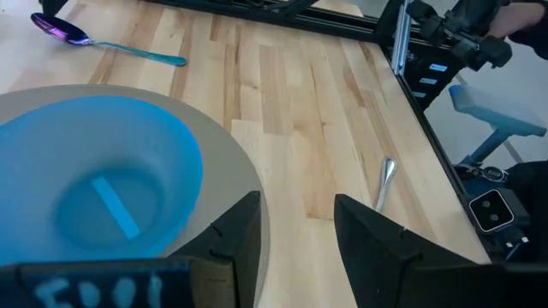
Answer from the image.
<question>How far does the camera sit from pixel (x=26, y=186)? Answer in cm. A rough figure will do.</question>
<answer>22 cm</answer>
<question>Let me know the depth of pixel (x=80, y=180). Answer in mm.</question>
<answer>254 mm</answer>
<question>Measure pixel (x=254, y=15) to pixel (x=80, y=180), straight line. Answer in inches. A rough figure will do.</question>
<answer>17 in</answer>
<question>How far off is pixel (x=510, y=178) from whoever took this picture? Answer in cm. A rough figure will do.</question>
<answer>59 cm</answer>
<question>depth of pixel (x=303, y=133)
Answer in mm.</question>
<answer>380 mm</answer>
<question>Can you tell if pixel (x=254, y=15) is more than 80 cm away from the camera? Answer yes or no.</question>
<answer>no</answer>
